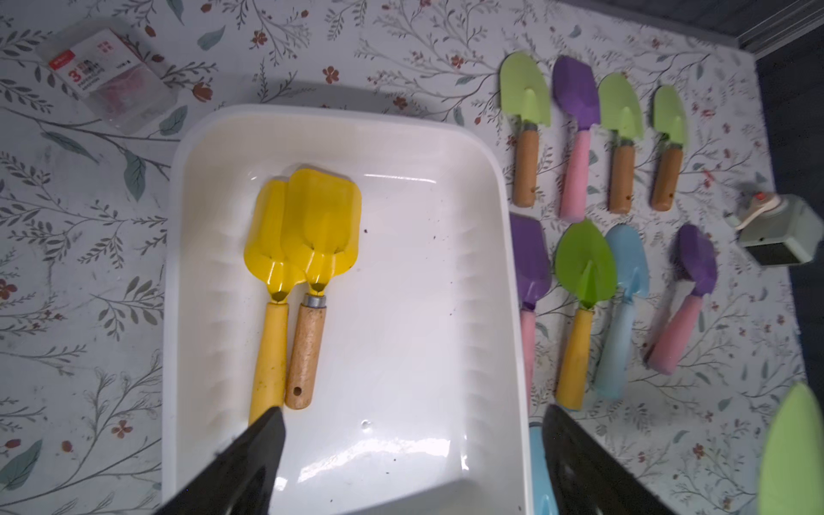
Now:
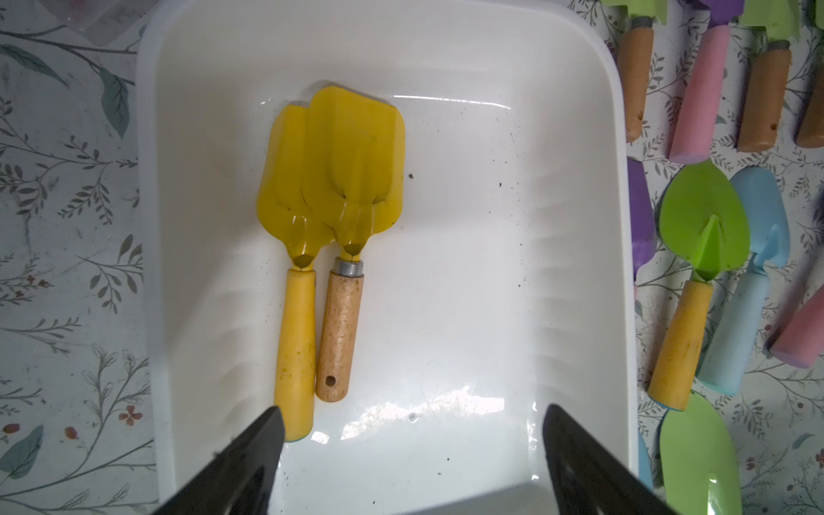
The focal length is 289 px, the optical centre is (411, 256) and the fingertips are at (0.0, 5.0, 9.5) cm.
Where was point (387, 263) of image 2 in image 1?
[346, 298]
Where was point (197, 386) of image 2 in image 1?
[191, 393]
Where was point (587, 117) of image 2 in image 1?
[485, 194]
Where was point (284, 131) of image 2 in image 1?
[268, 198]
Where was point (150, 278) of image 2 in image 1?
[170, 308]
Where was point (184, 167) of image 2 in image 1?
[195, 228]
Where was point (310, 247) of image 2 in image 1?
[285, 286]
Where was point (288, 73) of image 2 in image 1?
[274, 157]
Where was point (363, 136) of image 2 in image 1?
[328, 203]
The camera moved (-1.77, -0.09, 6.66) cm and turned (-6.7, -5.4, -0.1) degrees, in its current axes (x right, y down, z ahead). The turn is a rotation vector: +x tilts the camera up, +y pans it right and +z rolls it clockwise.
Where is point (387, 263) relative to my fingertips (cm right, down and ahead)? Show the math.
Same point in image 1: (346, 298)
Lens distortion: small, but non-square pixels can throw off triangulation
Depth ≈ 20.8 cm
Right of the camera = (x − centre x) × depth ÷ focal length = (387 − 411) × 20.8 ÷ 289 = -1.7 cm
Down from the camera = (y − centre y) × depth ÷ focal length = (263 − 256) × 20.8 ÷ 289 = 0.5 cm
Offset = (right, down, depth) − fingertips = (-1.7, 0.5, 20.8) − (0.0, 5.0, 9.5) = (-1.7, -4.5, 11.3) cm
Between the fingers? no
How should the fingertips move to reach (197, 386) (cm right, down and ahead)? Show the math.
Same point in image 1: (191, 393)
Lens distortion: small
With the camera's turn undone = (191, 393) rotated by (6.7, 5.4, 0.1) degrees = (239, 346)
Shift in x = 239 − 197 = 42 px
Pixels from centre = 239 − 411 = -172 px
Depth = (focal length × move right − pixels from centre × move ahead) ÷ shift = (289 × (-1.77) − (-172) × 6.66) ÷ 42 = (-511.53 − (-1145.52)) ÷ 42 = 633.99 ÷ 42 = 15.1 cm
Right of the camera ≈ -11.2 cm
Down from the camera ≈ 6.4 cm
Offset = (right, down, depth) − fingertips = (-11.2, 6.4, 15.1) − (0.0, 5.0, 9.5) = (-11.2, 1.4, 5.6) cm
Between the fingers? no
